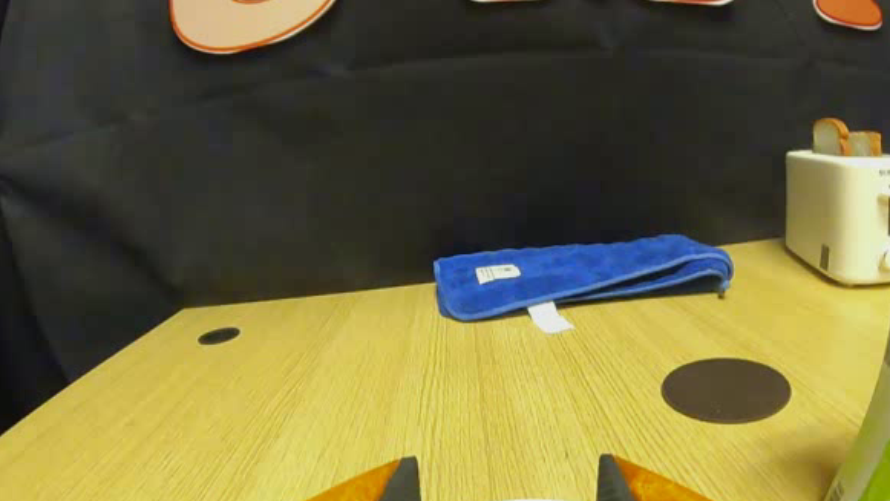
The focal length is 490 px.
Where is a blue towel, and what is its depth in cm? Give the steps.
Position in the image: (492, 282)
Edge pixels: (437, 290), (729, 257)
Size in the image = √((729 − 437)² + (290 − 257)²) = 294 px
Real size ≈ 34.7 cm
Distance from the camera = focal length × real size / size in the image = 490 × 34.7 / 294 = 57.8 cm
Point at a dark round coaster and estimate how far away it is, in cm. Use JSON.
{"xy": [723, 389], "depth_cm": 32.0}
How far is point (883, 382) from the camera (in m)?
0.147
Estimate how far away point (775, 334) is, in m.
0.390
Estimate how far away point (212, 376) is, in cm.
41.8
